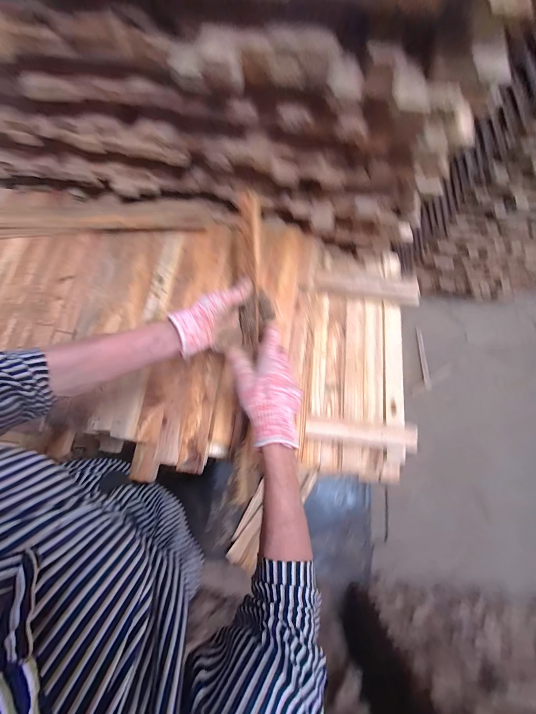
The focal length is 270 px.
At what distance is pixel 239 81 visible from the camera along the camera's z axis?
363 millimetres

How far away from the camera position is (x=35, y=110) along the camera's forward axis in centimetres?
46.8

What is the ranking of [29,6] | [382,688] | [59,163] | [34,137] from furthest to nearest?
[382,688], [59,163], [34,137], [29,6]

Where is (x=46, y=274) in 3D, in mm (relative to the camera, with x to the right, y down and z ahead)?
(-457, -171, 548)

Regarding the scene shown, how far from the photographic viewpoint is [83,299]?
0.53m

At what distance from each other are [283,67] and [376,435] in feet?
1.94

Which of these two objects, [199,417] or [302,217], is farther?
[302,217]

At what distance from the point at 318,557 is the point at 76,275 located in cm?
133.2

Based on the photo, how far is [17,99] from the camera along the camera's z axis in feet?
1.49

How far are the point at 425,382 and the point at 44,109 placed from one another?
2.41m

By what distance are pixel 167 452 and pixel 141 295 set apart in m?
0.31

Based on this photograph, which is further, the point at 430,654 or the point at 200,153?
the point at 430,654

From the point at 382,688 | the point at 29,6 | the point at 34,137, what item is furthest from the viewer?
the point at 382,688

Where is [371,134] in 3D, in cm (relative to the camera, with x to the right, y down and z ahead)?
(15.6, -33.7, 40.1)

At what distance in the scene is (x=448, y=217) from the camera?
1.55 meters

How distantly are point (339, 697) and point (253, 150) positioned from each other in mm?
1672

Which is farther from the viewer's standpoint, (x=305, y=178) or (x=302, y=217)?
(x=302, y=217)

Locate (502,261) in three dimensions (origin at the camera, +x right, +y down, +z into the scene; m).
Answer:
(1.609, -0.659, 1.827)

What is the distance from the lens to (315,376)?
1.842 ft

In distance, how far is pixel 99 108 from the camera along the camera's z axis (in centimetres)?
46.1

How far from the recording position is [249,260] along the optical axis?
17.78 inches

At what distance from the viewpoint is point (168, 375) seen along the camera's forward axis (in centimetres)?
48.6

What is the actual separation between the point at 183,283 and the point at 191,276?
0.02 meters
